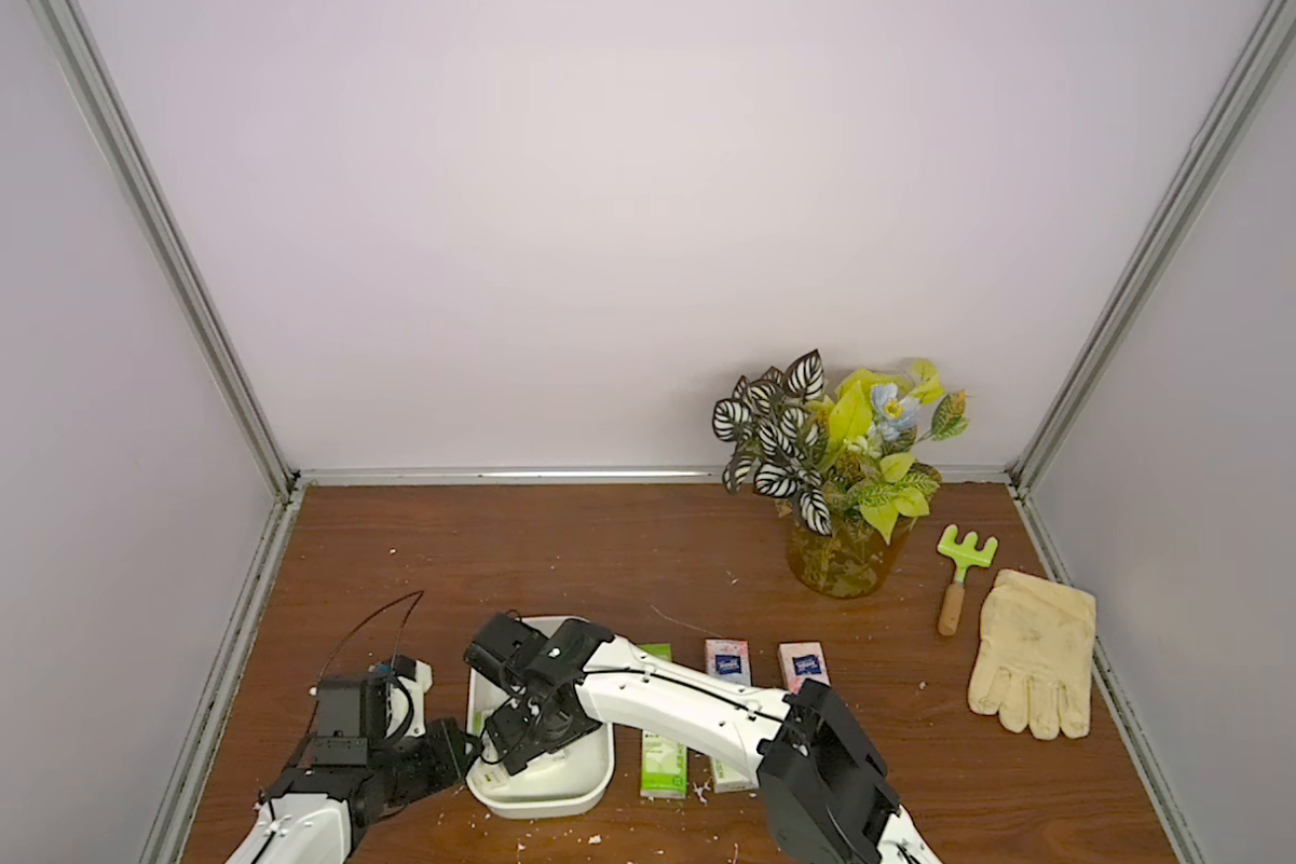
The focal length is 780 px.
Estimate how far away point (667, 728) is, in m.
0.64
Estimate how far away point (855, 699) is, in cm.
98.6
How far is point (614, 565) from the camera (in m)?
1.13
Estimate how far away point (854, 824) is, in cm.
59.3
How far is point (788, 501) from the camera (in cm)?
92.7
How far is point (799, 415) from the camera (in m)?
0.94
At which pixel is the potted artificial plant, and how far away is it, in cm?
(847, 471), 93.0 cm
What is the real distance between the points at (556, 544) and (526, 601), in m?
0.11
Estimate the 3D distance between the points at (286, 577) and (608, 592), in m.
0.47
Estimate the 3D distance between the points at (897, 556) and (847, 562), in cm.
6.7
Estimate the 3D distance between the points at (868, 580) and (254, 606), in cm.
87.2
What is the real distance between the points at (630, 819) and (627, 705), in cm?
29.9
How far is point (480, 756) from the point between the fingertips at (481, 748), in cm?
2.3
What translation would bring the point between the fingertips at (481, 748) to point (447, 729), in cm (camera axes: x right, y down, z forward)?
-1.9, -4.3, -9.5
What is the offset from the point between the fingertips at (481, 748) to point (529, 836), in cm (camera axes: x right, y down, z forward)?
5.4, 9.8, -0.6
